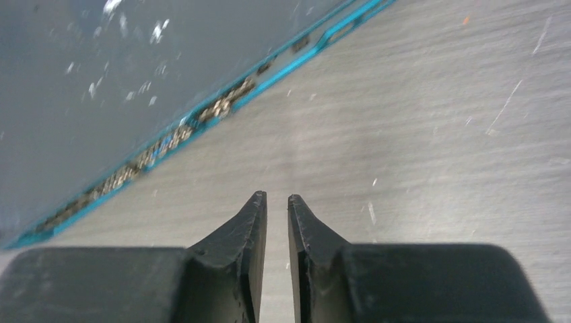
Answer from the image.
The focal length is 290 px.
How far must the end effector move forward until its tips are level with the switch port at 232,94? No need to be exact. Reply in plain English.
121 millimeters forward.
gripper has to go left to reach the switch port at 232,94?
yes
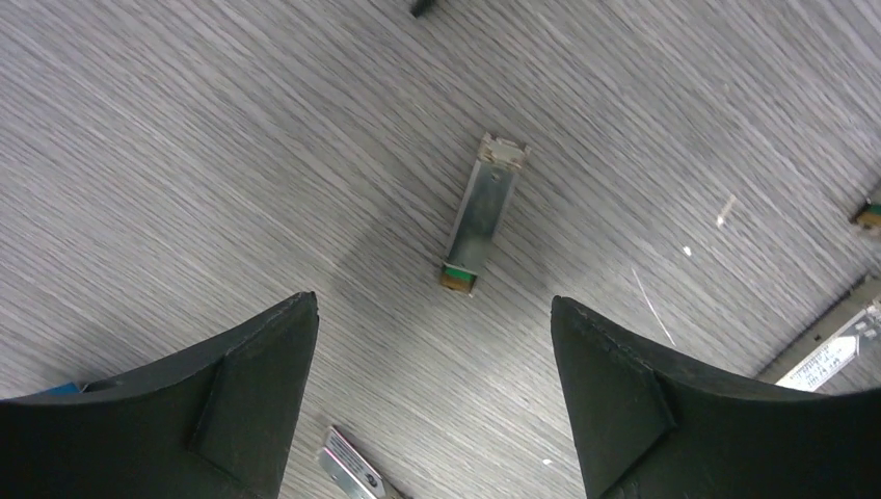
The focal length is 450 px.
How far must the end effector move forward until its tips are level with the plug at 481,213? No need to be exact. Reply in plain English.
18 millimeters forward.
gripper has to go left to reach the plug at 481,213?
no
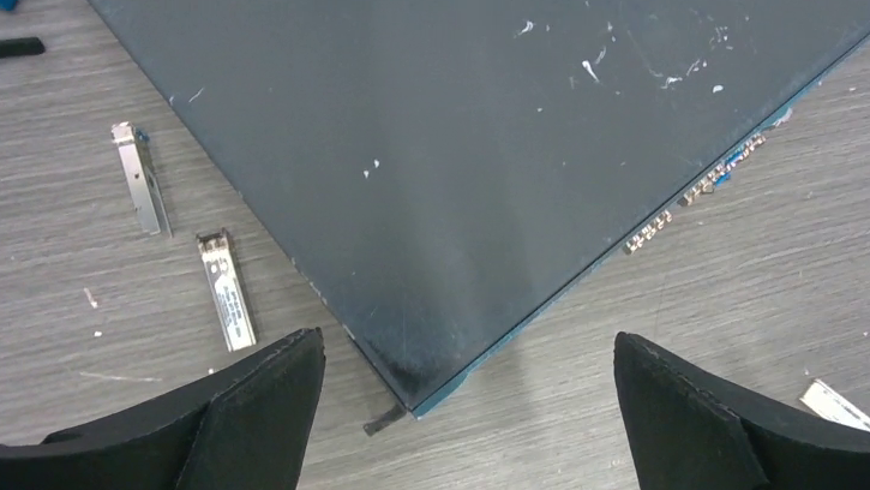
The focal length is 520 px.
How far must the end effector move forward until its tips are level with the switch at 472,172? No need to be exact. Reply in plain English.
105 millimeters forward.
